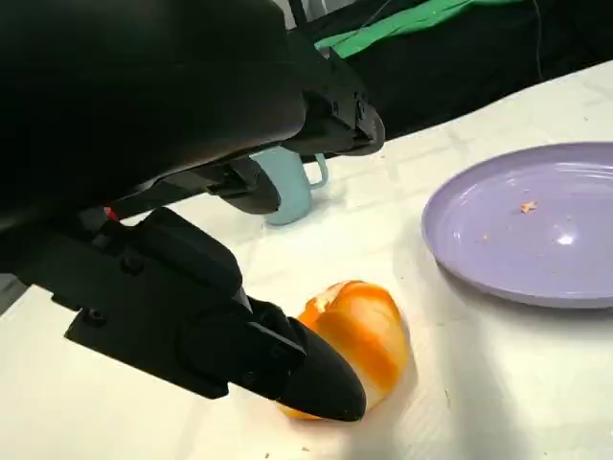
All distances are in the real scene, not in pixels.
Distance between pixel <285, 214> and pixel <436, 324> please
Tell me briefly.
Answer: Just about 0.238 meters.
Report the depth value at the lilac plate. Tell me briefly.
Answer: The depth is 0.297 meters.
